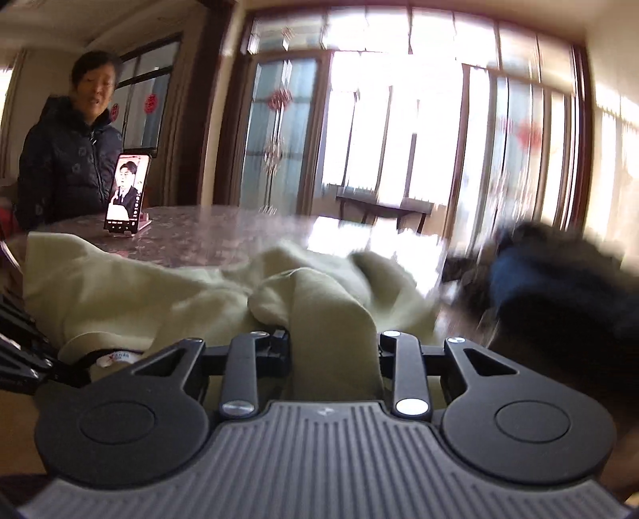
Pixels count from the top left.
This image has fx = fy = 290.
Judging from the image, how far is point column 196, row 35 from point column 386, row 48?
[A] 3.29 m [B] 2.25 m [C] 4.82 m
-> [B]
Which has more distance from the camera: point column 478, row 129 or point column 196, row 35?
[A] point column 478, row 129 [B] point column 196, row 35
-> [B]
From the camera's viewpoint, is point column 549, row 189 closer in than point column 260, row 14?
[A] Yes [B] No
-> [A]
